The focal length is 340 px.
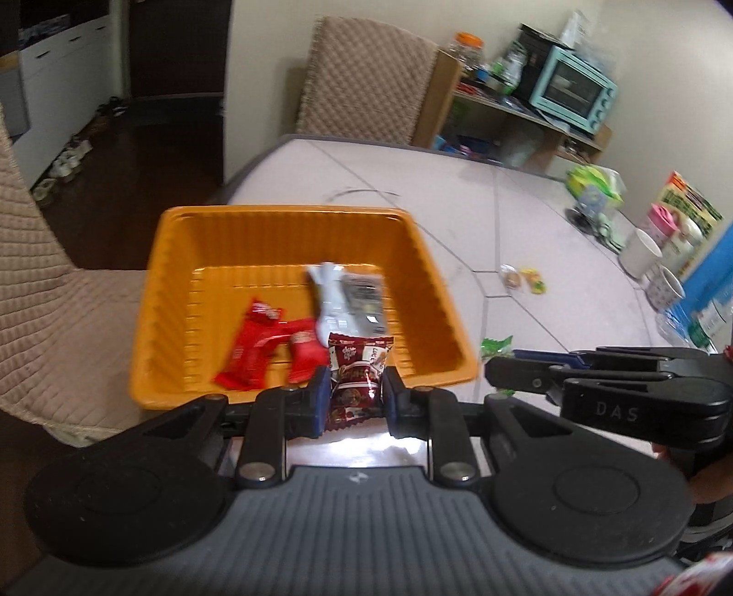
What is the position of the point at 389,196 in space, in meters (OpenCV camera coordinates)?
(0.036, -0.160, 0.523)

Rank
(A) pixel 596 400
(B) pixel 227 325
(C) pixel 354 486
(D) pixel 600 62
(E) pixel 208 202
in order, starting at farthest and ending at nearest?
(D) pixel 600 62, (E) pixel 208 202, (B) pixel 227 325, (A) pixel 596 400, (C) pixel 354 486

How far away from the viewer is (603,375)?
13.4 centimetres

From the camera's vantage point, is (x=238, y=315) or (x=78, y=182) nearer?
(x=238, y=315)

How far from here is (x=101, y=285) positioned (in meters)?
0.636

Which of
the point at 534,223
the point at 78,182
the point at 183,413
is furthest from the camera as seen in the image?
the point at 78,182

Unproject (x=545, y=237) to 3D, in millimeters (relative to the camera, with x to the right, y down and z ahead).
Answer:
(338, -112, 577)

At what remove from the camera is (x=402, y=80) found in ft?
3.395

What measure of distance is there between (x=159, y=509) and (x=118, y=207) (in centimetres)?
181.9

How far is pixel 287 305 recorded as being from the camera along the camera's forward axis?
1.142 ft

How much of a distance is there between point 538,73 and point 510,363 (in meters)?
1.380

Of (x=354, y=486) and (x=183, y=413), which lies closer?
(x=354, y=486)

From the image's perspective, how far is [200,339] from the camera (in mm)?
297

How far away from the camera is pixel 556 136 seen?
1.168 m

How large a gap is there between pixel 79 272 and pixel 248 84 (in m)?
0.984

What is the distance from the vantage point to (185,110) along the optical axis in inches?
81.20

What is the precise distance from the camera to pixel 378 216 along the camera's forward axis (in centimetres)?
37.5

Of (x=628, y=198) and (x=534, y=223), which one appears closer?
(x=534, y=223)

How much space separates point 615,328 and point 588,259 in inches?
6.72

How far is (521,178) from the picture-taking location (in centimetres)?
72.6

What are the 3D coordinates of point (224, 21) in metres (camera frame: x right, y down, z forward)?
(-1.053, -2.072, 1.777)

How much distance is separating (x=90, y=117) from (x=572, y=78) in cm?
299.8

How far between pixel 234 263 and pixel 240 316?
68 mm
